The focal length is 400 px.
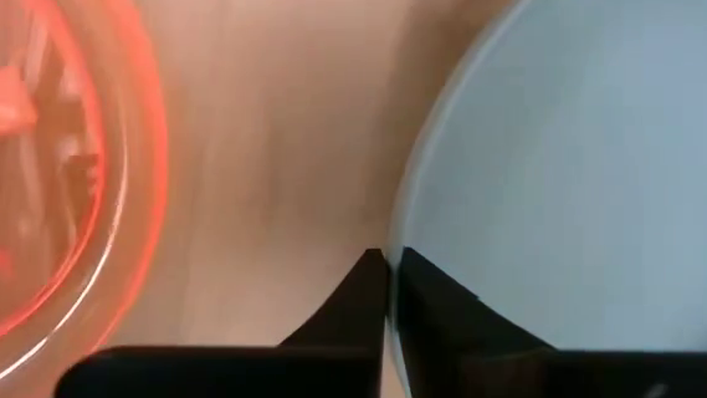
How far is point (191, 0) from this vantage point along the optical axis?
11.5 centimetres

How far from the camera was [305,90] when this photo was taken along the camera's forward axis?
0.429ft

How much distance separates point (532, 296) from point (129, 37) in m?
0.149

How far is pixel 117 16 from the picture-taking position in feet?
0.360

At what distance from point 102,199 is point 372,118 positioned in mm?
89

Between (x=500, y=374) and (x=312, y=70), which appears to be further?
(x=312, y=70)

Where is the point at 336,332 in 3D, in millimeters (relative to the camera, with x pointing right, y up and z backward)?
(-3, -21, -63)

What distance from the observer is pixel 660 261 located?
0.496 feet

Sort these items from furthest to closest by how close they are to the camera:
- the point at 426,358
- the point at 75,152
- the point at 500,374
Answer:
the point at 75,152 → the point at 426,358 → the point at 500,374

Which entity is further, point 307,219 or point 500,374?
point 307,219

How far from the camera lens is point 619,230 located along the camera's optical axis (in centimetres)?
14.3

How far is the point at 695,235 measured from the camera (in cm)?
15.2

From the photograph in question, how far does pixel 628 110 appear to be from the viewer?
0.132m

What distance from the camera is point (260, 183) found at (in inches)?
5.26

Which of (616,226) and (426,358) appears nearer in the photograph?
(426,358)

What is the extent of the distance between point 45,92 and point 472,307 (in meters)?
0.123

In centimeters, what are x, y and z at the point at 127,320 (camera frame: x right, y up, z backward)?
(-7.5, -4.0, -13.1)

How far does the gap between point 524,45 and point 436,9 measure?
0.037 meters

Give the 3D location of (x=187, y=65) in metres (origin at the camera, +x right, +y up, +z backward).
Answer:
(-0.050, 0.040, -0.118)

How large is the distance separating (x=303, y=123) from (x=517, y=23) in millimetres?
70

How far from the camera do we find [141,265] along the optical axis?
0.128 metres

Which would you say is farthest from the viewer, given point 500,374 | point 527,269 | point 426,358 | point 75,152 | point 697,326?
point 697,326

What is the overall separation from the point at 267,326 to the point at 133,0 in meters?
0.113
